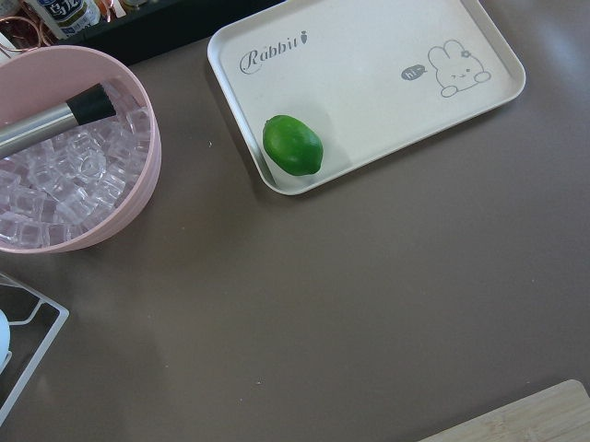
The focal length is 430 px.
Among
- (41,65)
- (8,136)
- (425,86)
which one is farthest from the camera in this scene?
(425,86)

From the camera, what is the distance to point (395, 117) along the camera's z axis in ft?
1.520

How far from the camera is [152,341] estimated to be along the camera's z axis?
42.0cm

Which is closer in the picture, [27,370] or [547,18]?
[27,370]

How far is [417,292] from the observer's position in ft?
1.367

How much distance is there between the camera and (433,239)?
429 millimetres

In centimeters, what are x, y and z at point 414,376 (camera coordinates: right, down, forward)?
(11.0, 14.2, 39.7)

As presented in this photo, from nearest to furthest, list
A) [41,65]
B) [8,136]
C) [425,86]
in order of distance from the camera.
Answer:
[8,136]
[41,65]
[425,86]

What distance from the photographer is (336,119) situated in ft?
1.532

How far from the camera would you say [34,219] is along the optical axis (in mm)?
388

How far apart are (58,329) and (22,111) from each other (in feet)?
0.723

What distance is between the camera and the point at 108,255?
0.445 m

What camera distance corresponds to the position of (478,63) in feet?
1.559

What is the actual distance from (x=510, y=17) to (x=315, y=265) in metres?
0.362

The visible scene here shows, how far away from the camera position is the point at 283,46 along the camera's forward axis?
495 millimetres

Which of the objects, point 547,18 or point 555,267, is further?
point 547,18

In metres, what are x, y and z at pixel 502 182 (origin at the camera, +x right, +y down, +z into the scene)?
(0.213, -0.042, 0.439)

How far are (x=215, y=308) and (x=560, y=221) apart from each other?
0.353 metres

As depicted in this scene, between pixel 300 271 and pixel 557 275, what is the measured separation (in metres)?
0.248

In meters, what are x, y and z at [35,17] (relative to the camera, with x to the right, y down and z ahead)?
(-0.309, -0.246, 0.506)

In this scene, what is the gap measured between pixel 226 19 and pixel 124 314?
347 millimetres

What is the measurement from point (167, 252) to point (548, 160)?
404 mm
